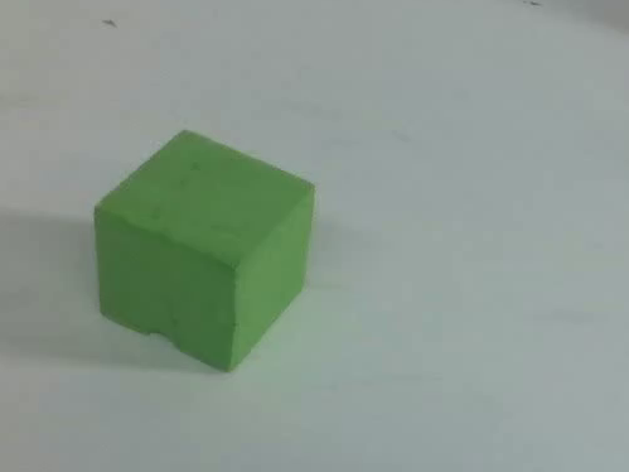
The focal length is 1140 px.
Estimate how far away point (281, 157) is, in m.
0.314
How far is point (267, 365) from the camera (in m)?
0.261
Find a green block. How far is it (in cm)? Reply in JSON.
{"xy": [204, 250], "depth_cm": 23.6}
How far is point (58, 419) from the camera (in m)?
0.240
